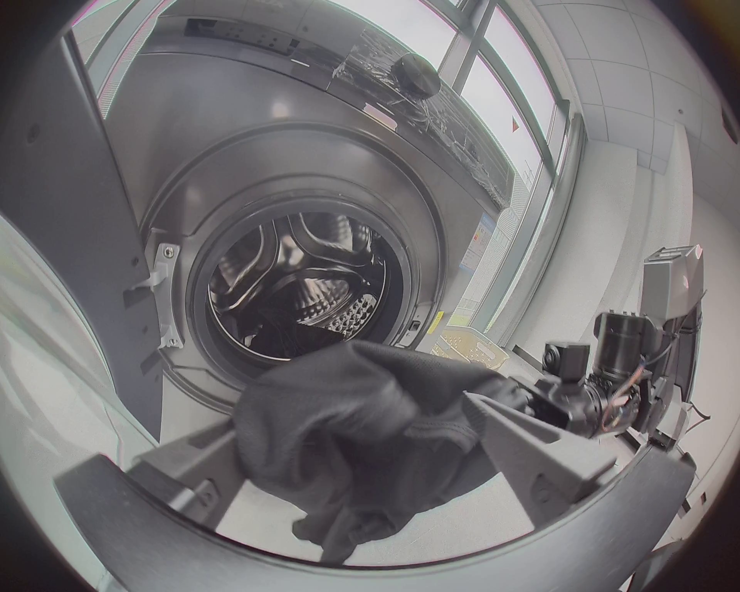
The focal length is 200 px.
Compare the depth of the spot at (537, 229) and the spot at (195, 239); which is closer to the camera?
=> It's the spot at (195, 239).
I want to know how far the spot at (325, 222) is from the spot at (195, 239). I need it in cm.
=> Straight line: 36.3 cm.
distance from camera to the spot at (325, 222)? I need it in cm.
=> That's 48.9 cm.
